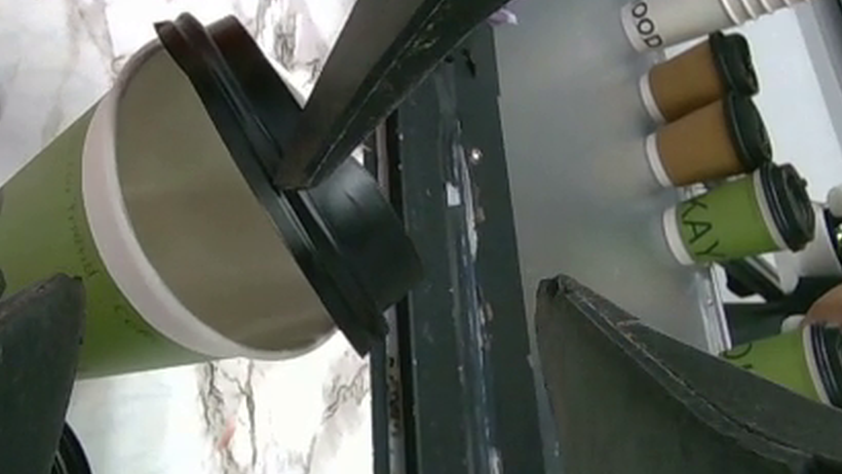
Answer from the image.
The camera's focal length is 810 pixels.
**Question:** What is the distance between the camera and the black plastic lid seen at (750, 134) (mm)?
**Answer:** About 785 mm.

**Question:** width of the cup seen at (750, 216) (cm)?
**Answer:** Around 7.8 cm, I'd say.

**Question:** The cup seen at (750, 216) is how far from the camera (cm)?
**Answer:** 75.5 cm or so.

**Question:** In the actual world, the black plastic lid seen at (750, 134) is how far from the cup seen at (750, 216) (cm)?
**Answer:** My estimate is 8.7 cm.

